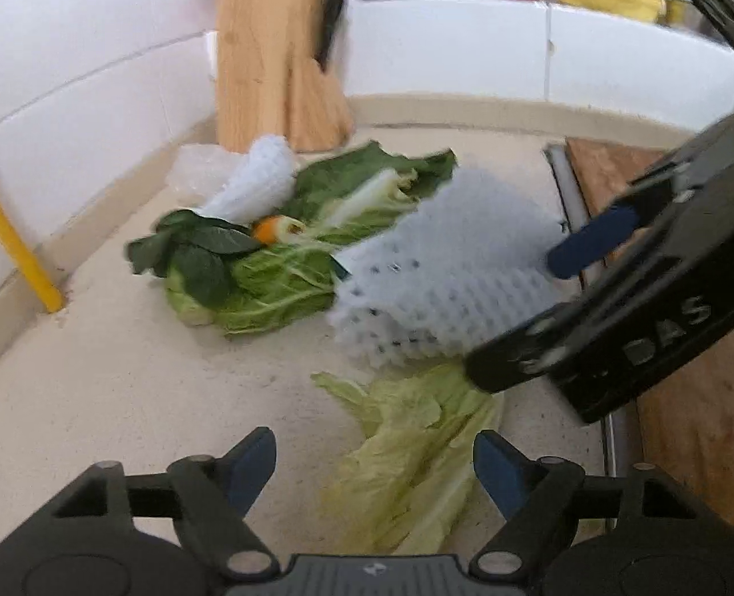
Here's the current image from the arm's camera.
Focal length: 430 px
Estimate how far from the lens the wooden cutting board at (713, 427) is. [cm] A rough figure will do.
About 13 centimeters.
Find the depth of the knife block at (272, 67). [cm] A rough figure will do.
That's 40 centimeters.
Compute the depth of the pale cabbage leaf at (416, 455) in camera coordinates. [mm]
157 millimeters or so.
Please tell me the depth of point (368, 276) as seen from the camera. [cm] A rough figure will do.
I'd say 20 centimeters.
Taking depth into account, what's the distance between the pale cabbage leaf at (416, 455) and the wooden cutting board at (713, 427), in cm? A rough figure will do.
About 13 centimeters.
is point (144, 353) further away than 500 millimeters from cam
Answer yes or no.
no
